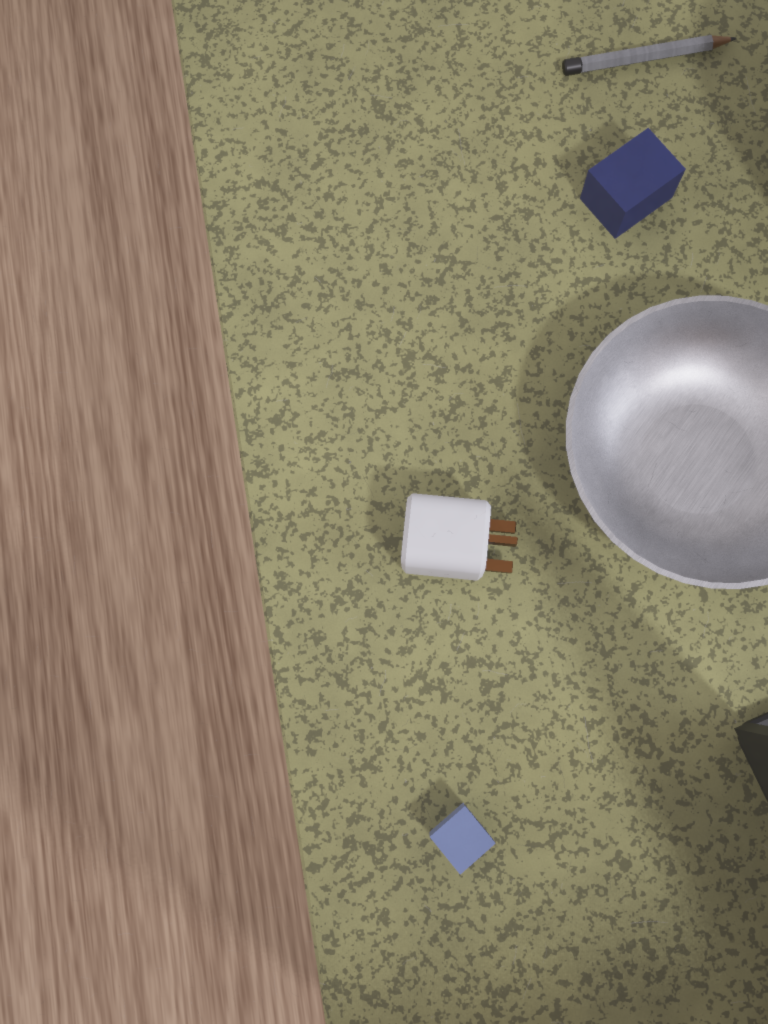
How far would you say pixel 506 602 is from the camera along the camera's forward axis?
550mm

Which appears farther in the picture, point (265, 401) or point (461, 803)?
point (265, 401)

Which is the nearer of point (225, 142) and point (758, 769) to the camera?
point (758, 769)

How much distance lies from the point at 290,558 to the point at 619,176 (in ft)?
0.93

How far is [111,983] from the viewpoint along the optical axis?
1321mm

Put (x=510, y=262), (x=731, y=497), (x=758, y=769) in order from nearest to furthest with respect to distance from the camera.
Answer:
(x=758, y=769) < (x=731, y=497) < (x=510, y=262)

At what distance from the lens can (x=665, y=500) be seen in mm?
554

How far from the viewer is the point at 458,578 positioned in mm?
543

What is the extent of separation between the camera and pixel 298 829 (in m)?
0.53

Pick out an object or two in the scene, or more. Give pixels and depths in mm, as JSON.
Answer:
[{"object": "bowl", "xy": [679, 440], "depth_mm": 561}, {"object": "charger", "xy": [452, 537], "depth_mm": 516}]

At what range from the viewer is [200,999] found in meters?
1.31

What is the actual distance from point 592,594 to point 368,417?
16.0 centimetres

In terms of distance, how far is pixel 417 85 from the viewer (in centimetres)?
61.7

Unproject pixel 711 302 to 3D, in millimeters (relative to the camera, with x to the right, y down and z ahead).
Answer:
(175, -112, 534)

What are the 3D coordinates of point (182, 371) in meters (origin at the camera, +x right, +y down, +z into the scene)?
(-0.300, -0.209, 1.494)

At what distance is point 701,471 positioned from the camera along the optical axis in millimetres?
557

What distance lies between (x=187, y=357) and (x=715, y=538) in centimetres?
109.2

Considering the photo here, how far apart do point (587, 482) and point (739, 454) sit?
0.307ft
